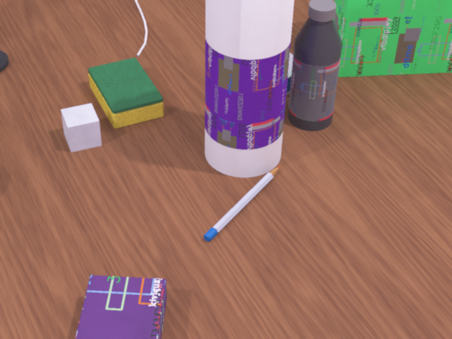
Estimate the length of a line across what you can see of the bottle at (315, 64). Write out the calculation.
True size ≈ 5.2 cm
Endpoints: (292, 62), (338, 67)
Size in pixels = √((338 - 292)² + (67 - 62)²) = 46 px
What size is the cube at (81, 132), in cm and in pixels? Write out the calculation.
True size ≈ 5.0 cm
Endpoints: (77, 106), (85, 148)
Size in pixels = √((85 - 77)² + (148 - 106)²) = 43 px
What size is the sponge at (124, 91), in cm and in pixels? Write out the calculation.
True size ≈ 7.2 cm
Endpoints: (97, 99), (154, 84)
Size in pixels = √((154 - 97)² + (99 - 84)²) = 59 px
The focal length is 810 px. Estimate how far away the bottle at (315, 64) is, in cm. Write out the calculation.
Distance = focal length · true size / size in pixels = 810 · 5.2 / 46 = 91.6 cm
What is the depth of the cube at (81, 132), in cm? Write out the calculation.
Distance = focal length · true size / size in pixels = 810 · 5.0 / 43 = 94.2 cm
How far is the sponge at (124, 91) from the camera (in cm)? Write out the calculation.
Distance = focal length · true size / size in pixels = 810 · 7.2 / 59 = 98.8 cm
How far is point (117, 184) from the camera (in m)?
0.89
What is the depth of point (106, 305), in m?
0.72
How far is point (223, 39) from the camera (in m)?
0.79
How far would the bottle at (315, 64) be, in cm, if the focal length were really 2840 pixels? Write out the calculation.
Distance = focal length · true size / size in pixels = 2840 · 5.2 / 46 = 321.0 cm
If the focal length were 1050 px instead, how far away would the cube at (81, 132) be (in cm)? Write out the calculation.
Distance = focal length · true size / size in pixels = 1050 · 5.0 / 43 = 122.1 cm
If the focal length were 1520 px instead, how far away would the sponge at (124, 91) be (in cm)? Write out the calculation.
Distance = focal length · true size / size in pixels = 1520 · 7.2 / 59 = 185.5 cm
